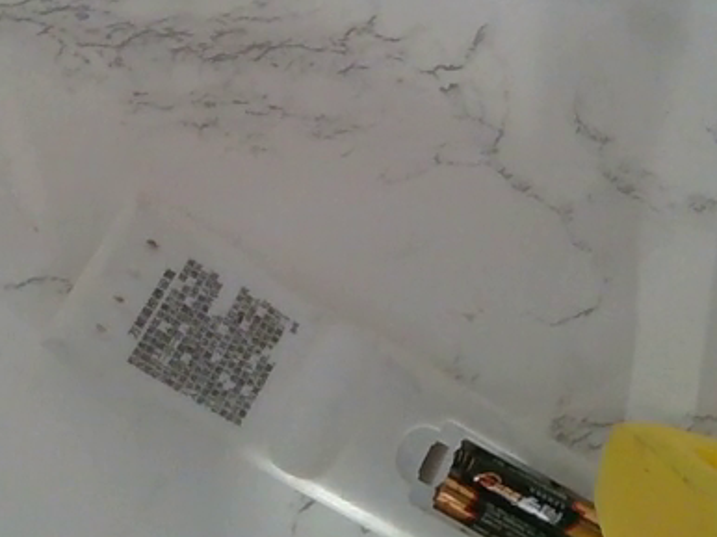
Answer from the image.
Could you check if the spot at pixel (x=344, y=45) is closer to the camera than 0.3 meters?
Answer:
Yes.
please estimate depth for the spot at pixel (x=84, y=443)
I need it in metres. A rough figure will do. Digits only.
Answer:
0.20
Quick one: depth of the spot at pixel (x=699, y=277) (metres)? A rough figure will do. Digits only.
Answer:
0.27
